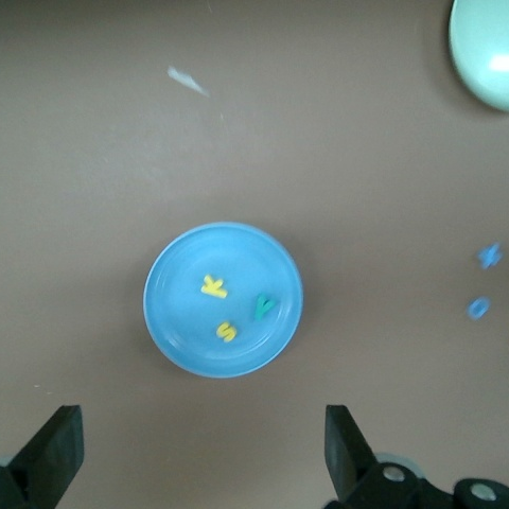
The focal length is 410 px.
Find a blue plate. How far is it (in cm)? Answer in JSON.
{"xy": [224, 291], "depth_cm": 53.0}
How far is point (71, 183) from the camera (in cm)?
50.0
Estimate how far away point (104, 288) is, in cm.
52.2
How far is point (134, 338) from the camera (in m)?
0.54
